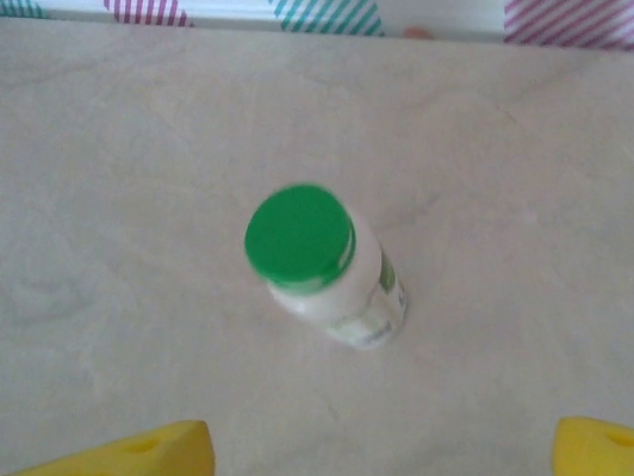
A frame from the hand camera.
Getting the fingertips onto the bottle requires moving 0.022 meters left, 0.002 meters up and 0.084 meters forward.
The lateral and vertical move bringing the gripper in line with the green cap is 0.029 meters left and 0.008 meters up.
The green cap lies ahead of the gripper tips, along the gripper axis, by 0.092 meters.
